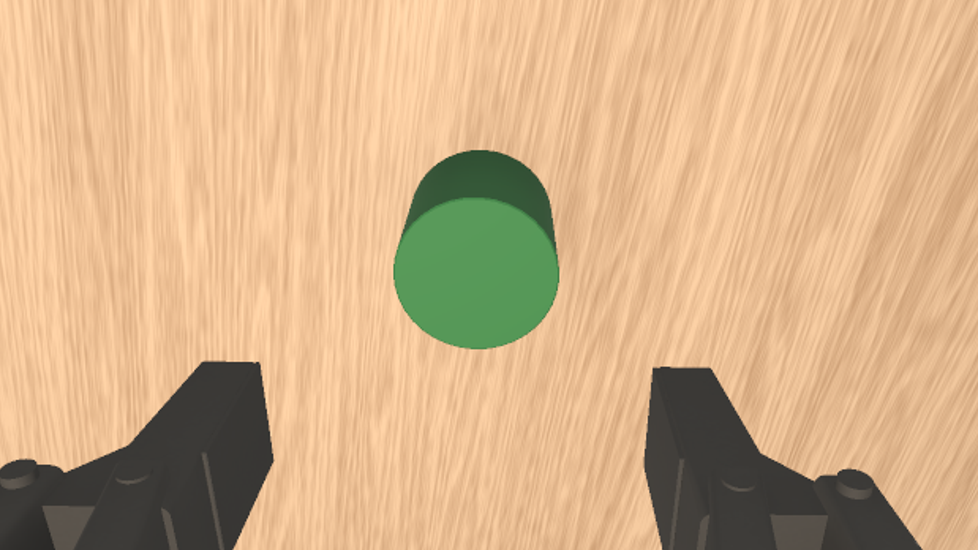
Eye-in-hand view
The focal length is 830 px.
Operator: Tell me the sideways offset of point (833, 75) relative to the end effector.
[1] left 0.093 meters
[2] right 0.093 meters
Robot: 2
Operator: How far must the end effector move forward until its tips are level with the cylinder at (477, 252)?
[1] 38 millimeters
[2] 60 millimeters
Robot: 2
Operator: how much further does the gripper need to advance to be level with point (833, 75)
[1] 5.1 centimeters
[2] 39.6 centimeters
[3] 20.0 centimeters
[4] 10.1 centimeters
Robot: 4
